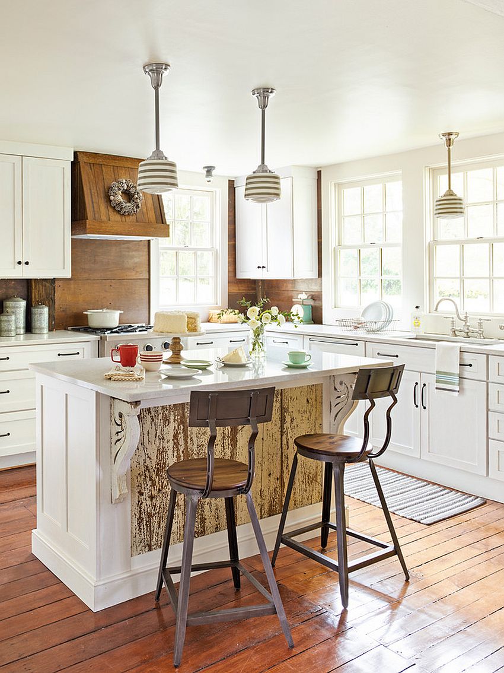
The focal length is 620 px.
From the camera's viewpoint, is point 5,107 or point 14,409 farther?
point 14,409

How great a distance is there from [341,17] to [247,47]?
51 cm

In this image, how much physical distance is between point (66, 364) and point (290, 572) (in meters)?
1.59

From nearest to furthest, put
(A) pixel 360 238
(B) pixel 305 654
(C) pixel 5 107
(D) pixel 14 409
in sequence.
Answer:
(B) pixel 305 654 < (C) pixel 5 107 < (D) pixel 14 409 < (A) pixel 360 238

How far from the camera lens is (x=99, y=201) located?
212 inches

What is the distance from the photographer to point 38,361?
16.3ft

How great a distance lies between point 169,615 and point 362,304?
392 centimetres

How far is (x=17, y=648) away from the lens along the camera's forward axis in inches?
97.0

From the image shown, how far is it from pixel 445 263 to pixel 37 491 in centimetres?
370

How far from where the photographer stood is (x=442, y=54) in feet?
10.0

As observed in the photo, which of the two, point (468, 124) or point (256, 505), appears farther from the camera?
point (468, 124)

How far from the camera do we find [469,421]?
14.1ft

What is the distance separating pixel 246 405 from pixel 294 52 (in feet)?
5.82

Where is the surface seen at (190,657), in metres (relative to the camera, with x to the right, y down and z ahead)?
(-0.24, 1.25, 2.40)

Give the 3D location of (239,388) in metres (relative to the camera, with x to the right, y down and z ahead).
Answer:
(-0.06, 0.25, 2.94)

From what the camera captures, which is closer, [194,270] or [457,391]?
[457,391]

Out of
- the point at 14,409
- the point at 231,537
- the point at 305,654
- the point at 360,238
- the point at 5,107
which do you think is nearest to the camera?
the point at 305,654

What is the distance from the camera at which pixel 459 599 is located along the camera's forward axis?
2.86m

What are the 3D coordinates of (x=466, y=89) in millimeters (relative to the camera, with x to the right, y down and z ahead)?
(1255, -1442, 3627)

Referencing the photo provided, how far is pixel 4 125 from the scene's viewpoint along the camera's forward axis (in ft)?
14.7

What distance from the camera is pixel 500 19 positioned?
2.65 metres

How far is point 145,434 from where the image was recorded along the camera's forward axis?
296 cm

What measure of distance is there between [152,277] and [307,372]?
348 cm
